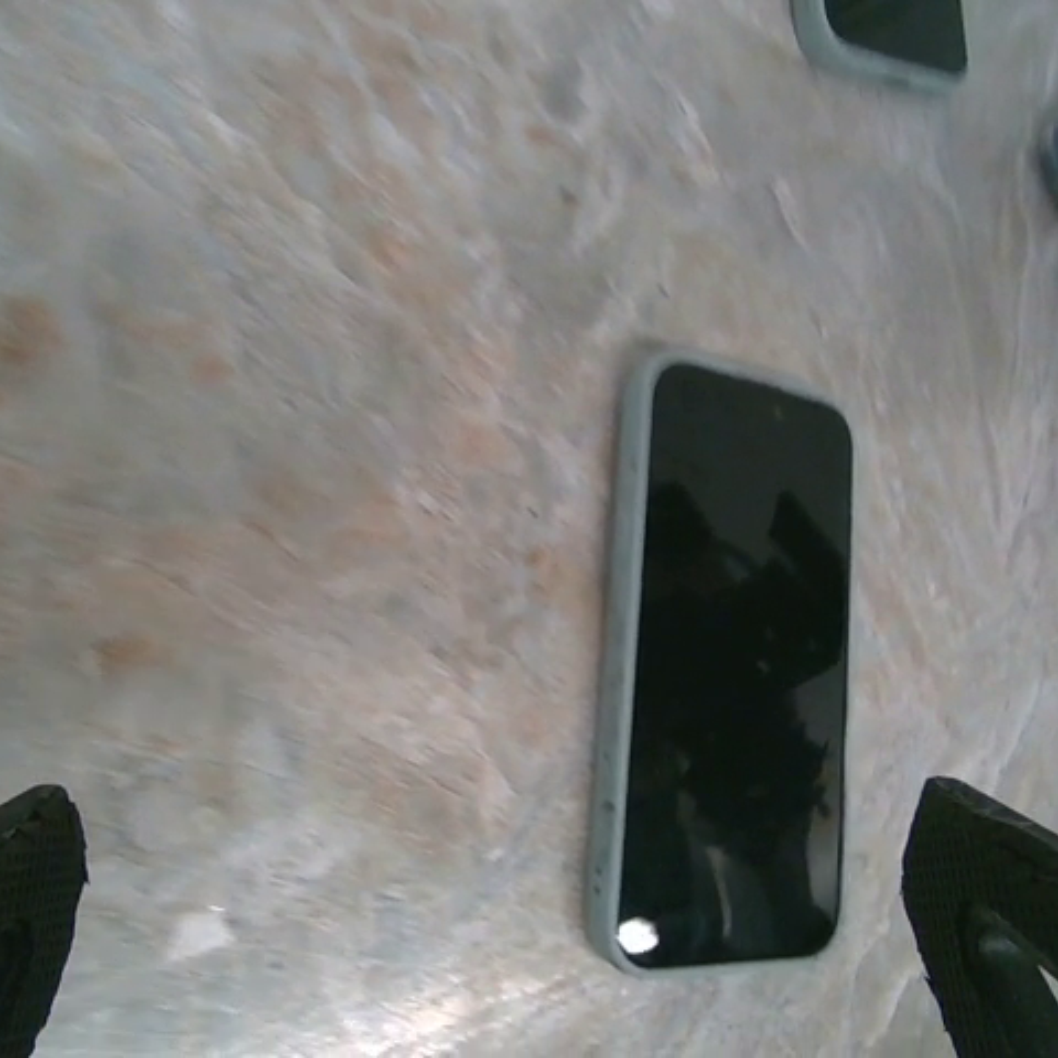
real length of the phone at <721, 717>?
Probably 14.8 cm.

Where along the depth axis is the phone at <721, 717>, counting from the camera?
About 21.2 cm.

